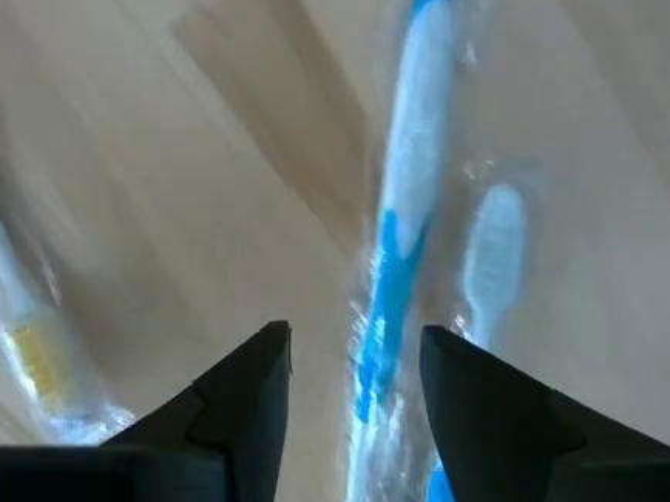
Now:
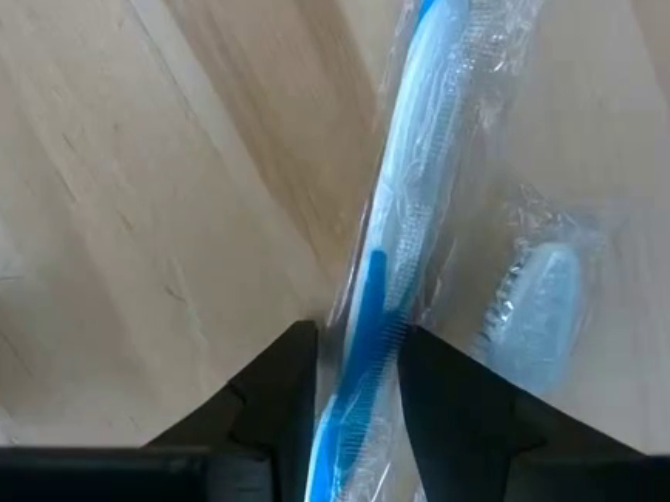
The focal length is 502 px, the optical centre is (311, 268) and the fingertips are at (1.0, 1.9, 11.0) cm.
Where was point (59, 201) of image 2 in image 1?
[122, 205]
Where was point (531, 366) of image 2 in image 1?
[493, 280]
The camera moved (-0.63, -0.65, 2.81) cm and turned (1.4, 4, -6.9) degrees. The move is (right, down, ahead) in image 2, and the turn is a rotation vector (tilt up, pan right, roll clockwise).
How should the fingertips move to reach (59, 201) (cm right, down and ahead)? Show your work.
In image 1: (122, 205)
Lens distortion: small
With the camera's turn undone = (122, 205) rotated by (-1.4, -4, 6.9) degrees = (90, 191)
Disparity in x = 90 - 59 = 31 px
Pixels from centre = 90 - 311 = -221 px
Depth = (focal length * move right - pixels from centre * move ahead) / disparity = (502 * (-0.63) - (-221) * 2.81) / 31 = (-316.26 - (-621.01)) / 31 = 304.75 / 31 = 9.8 cm
Right of the camera = (x - centre x) * depth / focal length = (59 - 311) * 9.8 / 502 = -4.9 cm
Down from the camera = (y - centre y) * depth / focal length = (201 - 268) * 9.8 / 502 = -1.3 cm
Offset = (right, down, depth) - fingertips = (-4.9, -1.3, 9.8) - (1.0, 1.9, 11.0) = (-5.9, -3.2, -1.2) cm
Would closing now pinch that exact spot? no
